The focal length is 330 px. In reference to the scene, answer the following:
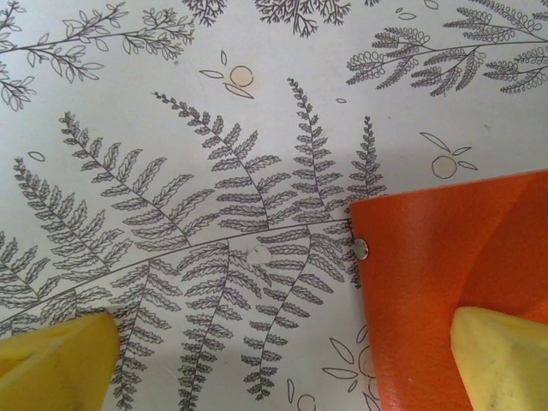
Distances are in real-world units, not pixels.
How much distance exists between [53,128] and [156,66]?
3.7cm

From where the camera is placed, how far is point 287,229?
0.345 ft

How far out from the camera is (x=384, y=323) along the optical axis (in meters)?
0.097

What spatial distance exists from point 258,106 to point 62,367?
87mm

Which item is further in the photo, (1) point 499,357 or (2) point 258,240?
(2) point 258,240

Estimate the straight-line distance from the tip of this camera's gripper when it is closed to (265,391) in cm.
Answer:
2.3

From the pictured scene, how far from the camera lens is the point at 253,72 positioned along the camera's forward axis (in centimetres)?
10.9

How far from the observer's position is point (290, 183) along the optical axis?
107mm

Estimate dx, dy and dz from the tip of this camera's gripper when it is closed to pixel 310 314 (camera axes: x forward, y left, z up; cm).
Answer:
(0.9, -0.9, 0.1)

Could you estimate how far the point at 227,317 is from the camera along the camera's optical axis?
10.1cm

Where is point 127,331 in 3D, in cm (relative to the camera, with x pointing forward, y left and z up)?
(9.9, 4.5, -3.7)

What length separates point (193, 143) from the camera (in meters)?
0.105

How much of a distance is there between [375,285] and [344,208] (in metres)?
0.025

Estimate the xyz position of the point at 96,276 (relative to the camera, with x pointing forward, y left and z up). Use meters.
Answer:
(0.099, 0.054, -0.021)

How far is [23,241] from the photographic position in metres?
0.099

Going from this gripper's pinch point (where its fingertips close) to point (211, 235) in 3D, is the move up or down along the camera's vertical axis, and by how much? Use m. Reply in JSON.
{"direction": "up", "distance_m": 0.025}

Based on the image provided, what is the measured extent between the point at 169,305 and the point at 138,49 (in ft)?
0.269

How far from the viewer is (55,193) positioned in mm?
101

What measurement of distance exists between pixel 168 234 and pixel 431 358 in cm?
8.6

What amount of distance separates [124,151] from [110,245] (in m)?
0.029

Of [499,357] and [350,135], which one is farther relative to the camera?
[350,135]

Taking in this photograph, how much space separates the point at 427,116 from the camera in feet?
0.368

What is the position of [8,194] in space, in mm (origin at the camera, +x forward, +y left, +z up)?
(100, 81, 3)

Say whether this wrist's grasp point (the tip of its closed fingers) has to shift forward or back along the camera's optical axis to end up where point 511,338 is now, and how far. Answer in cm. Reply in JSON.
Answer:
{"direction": "back", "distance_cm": 2.3}
